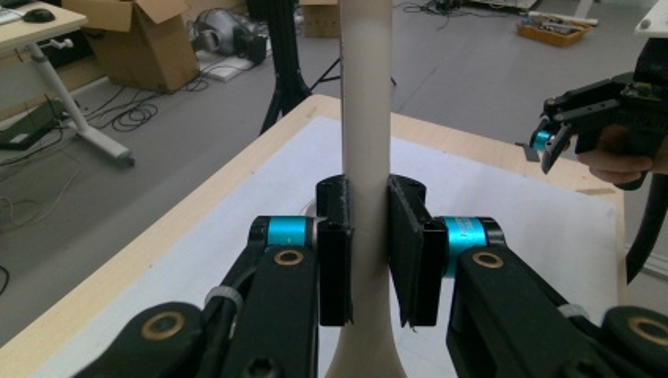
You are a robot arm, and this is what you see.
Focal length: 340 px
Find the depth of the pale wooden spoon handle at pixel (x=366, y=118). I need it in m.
0.09
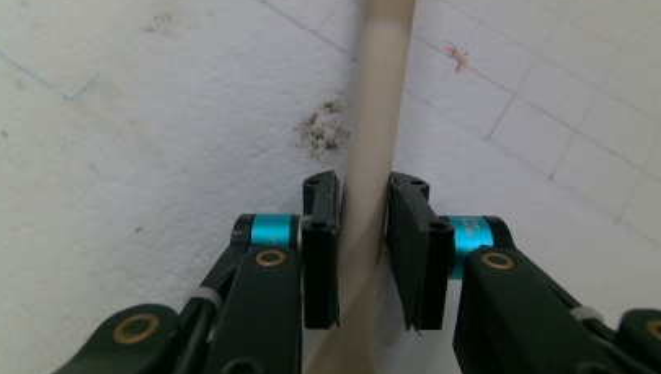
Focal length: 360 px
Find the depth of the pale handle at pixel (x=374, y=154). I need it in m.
0.09
